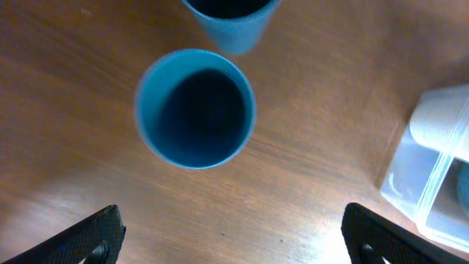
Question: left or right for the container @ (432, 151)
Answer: Right

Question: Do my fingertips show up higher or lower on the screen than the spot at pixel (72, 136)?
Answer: Lower

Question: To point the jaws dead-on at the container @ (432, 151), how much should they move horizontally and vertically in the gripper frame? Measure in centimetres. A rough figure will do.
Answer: 23cm to the right, 7cm down

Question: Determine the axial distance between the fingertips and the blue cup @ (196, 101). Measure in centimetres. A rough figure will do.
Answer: About 26cm

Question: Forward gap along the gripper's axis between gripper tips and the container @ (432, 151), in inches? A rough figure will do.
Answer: About 7in

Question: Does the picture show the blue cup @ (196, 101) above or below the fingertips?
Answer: Above

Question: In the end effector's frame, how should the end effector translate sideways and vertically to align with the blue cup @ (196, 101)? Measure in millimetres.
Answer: 56mm to the left, 40mm down

